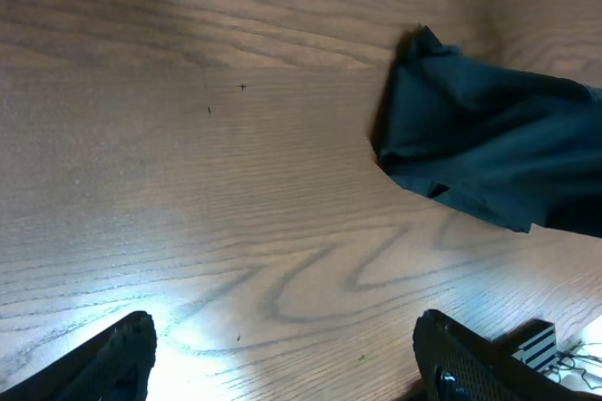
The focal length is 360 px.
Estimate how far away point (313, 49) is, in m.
0.356
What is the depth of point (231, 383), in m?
0.323
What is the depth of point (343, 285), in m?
0.380
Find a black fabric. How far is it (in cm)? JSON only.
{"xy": [511, 144], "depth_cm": 37.9}
